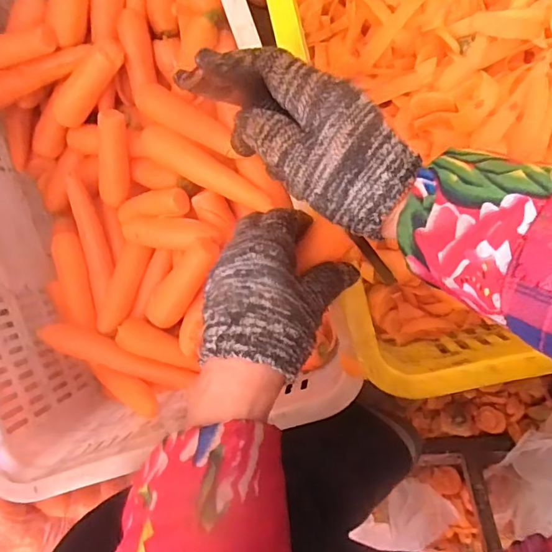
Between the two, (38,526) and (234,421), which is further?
(38,526)

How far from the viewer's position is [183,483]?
0.252 metres

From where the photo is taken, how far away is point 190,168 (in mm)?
528

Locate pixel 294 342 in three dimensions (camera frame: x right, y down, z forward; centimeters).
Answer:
(1.1, 3.9, 28.4)

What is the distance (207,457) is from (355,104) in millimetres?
201

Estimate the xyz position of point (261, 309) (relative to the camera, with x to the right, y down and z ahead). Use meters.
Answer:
(-0.008, 0.019, 0.282)

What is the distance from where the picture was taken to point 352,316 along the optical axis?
1.240 feet

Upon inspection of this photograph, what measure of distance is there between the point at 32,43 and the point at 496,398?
27.61 inches

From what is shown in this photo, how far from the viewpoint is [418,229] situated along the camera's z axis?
0.252 meters

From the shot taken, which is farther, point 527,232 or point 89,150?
point 89,150

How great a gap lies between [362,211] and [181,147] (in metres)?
0.320

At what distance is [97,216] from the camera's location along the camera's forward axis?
0.584 meters

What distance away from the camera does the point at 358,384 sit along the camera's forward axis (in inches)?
15.17

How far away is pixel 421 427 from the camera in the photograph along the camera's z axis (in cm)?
66.4

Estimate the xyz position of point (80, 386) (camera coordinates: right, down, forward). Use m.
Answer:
(-0.242, 0.137, 0.600)

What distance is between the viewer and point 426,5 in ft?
1.459

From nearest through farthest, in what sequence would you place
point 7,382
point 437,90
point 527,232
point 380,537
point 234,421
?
point 527,232, point 234,421, point 437,90, point 7,382, point 380,537

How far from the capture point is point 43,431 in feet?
1.630

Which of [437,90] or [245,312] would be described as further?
[437,90]

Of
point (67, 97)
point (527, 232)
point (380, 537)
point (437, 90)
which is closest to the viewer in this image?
point (527, 232)

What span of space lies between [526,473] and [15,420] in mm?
596

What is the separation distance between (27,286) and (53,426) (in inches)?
6.60

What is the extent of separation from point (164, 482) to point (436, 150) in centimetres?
33.6
